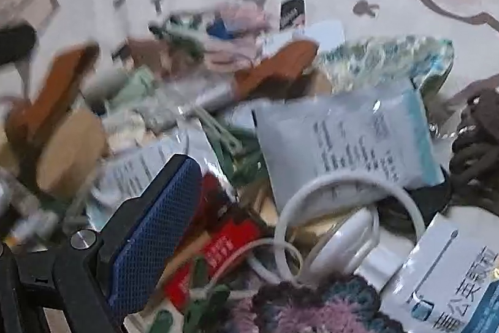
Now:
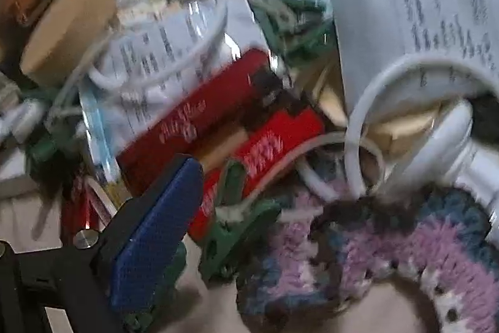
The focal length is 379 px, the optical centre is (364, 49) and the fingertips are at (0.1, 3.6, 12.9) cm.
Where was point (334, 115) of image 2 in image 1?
[270, 221]
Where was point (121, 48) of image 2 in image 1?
[113, 171]
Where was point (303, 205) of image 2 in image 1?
[253, 286]
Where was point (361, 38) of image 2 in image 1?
[283, 164]
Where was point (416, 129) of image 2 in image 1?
[328, 232]
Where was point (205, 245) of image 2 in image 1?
[185, 314]
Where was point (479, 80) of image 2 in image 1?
[383, 188]
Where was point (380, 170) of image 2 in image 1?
[300, 263]
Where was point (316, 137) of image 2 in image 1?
[255, 240]
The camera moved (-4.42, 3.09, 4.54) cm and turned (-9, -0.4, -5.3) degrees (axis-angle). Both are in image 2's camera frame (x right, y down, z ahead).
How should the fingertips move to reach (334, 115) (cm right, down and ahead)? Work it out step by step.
In image 1: (270, 221)
Lens distortion: too large to triangulate
Depth ≈ 15.3 cm
Right of the camera = (x − centre x) × depth / focal length = (334 − 364) × 15.3 / 379 = -1.2 cm
Down from the camera = (y − centre y) × depth / focal length = (115 − 49) × 15.3 / 379 = 2.7 cm
From the fingertips = (right, down, depth) − fingertips = (-1.2, 2.7, 15.3) − (0.1, 3.6, 12.9) = (-1.3, -0.9, 2.4) cm
Would the fingertips close on that exact spot? no
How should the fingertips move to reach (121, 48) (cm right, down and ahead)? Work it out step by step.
In image 1: (113, 171)
Lens distortion: too large to triangulate
Depth ≈ 14.9 cm
Right of the camera ≈ -11.2 cm
Down from the camera ≈ -0.1 cm
From the fingertips = (right, down, depth) − fingertips = (-11.2, -0.1, 14.9) − (0.1, 3.6, 12.9) = (-11.3, -3.7, 2.0) cm
Would the fingertips close on that exact spot? no
